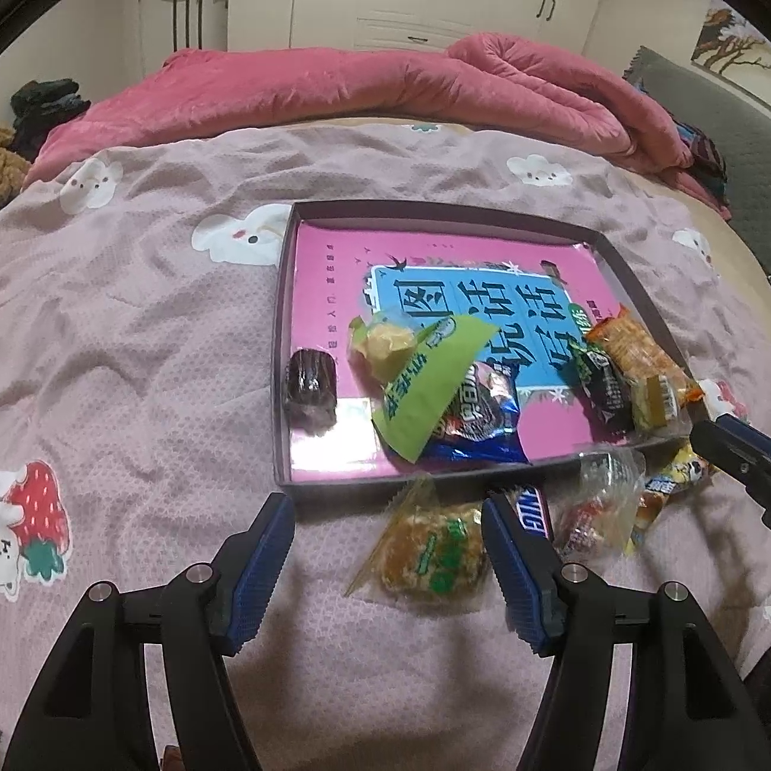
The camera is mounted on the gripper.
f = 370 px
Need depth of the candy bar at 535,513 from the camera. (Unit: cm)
17.2 centimeters

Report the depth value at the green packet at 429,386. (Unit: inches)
6.8 inches

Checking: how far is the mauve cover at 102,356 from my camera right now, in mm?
181 millimeters

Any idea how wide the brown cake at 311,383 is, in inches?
1.0 inches

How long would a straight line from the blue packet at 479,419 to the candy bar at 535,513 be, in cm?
5.8 centimeters

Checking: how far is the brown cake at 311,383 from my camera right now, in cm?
17.9 centimeters

